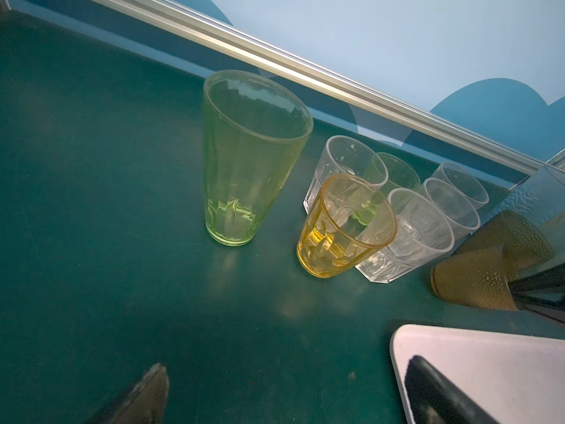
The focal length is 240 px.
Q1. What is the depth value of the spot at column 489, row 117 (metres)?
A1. 0.542 metres

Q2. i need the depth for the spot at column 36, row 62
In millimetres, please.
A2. 313 millimetres

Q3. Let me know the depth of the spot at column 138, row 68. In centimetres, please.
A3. 38.0 centimetres

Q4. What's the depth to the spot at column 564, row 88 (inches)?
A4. 19.9 inches

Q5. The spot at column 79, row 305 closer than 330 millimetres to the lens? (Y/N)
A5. Y

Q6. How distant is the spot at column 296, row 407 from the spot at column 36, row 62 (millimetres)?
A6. 474 millimetres

